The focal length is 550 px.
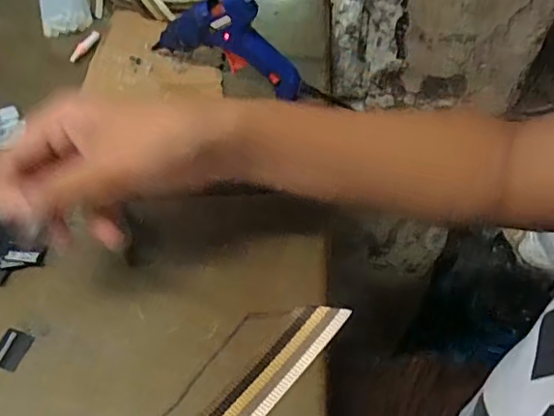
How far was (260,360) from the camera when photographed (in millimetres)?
358

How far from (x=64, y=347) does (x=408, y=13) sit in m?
0.410

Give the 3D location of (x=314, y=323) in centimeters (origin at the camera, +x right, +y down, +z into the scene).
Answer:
(2.5, 7.7, 36.7)

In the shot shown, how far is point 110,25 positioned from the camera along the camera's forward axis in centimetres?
56.7

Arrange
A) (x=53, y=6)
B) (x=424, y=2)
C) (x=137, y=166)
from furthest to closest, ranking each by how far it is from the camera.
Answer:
(x=53, y=6) → (x=424, y=2) → (x=137, y=166)

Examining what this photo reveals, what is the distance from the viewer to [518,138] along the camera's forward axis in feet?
1.163

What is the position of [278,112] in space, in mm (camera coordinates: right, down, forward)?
(1, -54, 313)

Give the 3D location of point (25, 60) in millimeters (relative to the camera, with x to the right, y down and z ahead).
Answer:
(-238, -140, 535)

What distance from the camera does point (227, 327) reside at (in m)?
0.372

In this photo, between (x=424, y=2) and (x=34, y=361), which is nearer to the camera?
(x=34, y=361)

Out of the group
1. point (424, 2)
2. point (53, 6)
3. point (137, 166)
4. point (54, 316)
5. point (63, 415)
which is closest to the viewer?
point (137, 166)

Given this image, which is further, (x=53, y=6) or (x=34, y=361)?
(x=53, y=6)

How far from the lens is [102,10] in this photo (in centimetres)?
59.5

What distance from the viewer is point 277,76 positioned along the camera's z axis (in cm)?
48.9

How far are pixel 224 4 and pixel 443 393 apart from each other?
375mm

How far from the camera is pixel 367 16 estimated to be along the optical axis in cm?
57.4

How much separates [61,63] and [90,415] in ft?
1.128

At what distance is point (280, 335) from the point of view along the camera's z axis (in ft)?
1.201

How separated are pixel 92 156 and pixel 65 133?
0.75 inches

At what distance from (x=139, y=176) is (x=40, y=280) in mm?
145

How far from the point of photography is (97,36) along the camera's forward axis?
1.801 ft

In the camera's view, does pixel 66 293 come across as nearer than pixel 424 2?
Yes

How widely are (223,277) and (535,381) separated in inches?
8.93
